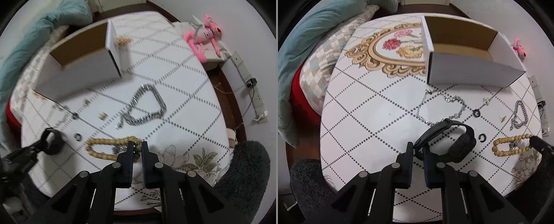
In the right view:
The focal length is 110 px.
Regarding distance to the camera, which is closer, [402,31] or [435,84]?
[435,84]

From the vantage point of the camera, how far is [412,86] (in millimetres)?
168

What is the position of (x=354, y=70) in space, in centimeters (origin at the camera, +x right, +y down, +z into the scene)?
(-13.4, -10.1, 18.2)

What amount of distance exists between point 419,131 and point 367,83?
0.13 meters

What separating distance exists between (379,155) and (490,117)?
193mm

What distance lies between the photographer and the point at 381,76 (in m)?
0.17

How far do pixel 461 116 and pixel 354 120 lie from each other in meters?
0.17

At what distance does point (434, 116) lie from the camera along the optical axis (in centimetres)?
15.5

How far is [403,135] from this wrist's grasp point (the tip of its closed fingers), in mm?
28

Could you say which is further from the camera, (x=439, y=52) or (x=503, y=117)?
(x=503, y=117)

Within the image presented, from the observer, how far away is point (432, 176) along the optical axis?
0.07m

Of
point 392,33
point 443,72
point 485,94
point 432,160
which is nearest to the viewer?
point 432,160

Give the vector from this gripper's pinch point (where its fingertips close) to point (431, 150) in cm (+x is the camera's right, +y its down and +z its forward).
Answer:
(2.0, 1.2, 1.3)

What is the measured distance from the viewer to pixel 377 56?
7.41 inches

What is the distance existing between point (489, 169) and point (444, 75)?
171 mm

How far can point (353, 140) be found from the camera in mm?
148

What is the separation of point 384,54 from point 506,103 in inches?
10.85

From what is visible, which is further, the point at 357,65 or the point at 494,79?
the point at 357,65

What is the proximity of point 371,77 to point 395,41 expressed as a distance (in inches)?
4.40

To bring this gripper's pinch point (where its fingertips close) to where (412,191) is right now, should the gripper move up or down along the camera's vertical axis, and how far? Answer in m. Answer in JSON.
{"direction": "down", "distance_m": 0.075}

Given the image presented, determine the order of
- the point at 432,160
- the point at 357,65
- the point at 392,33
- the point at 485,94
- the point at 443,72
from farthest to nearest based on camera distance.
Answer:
the point at 392,33, the point at 357,65, the point at 485,94, the point at 443,72, the point at 432,160

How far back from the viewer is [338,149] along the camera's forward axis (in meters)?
0.14

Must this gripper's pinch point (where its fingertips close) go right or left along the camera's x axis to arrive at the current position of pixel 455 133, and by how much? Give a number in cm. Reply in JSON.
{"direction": "right", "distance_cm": 5.7}

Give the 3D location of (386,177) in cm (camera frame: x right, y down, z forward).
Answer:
(-2.2, 4.2, 6.4)

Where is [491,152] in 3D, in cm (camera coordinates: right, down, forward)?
(12.4, 5.9, 13.9)

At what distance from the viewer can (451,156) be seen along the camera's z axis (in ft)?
0.39

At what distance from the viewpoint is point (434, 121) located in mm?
154
